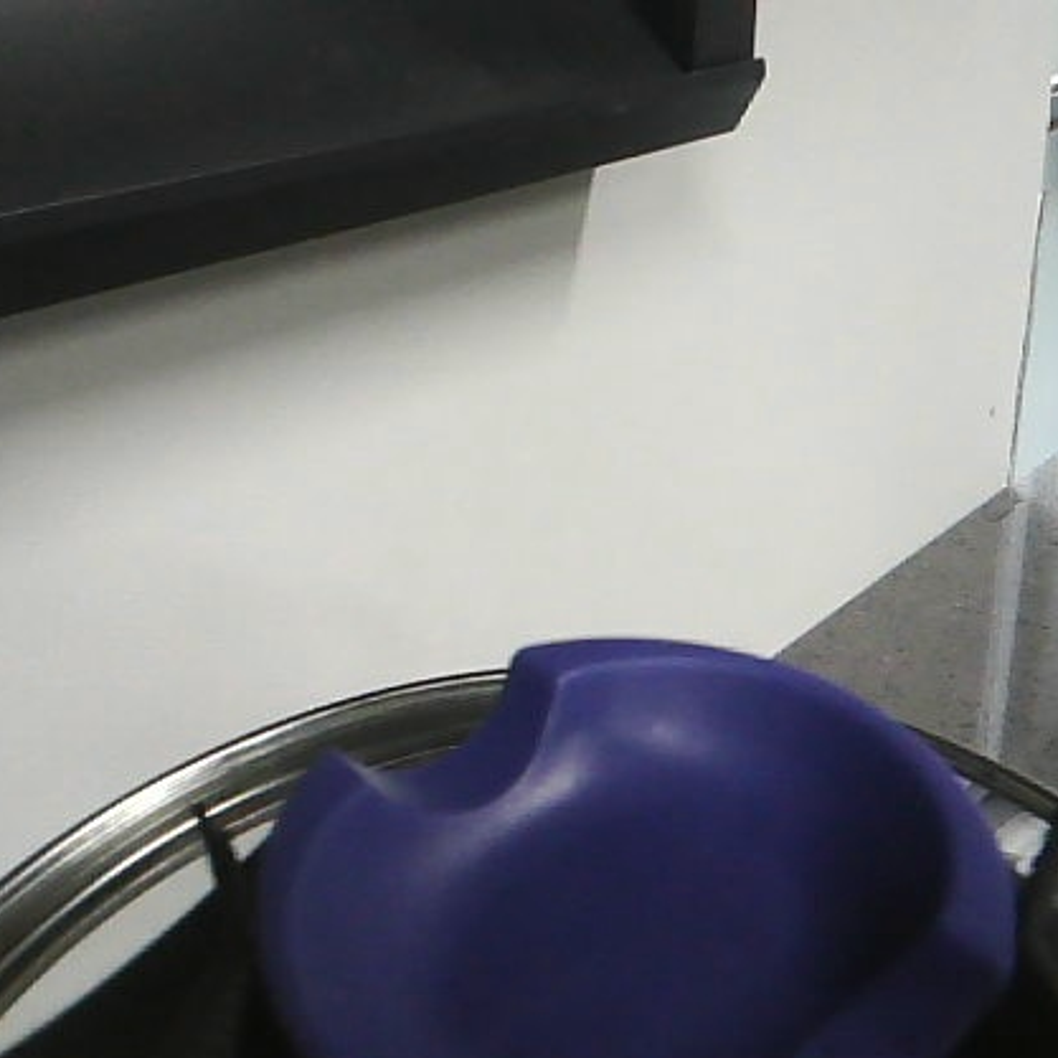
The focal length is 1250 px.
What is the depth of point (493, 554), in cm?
49.1
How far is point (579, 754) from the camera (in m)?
0.107
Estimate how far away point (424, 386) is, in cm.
43.7
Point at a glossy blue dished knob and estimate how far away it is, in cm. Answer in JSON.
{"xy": [633, 952], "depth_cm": 9.6}
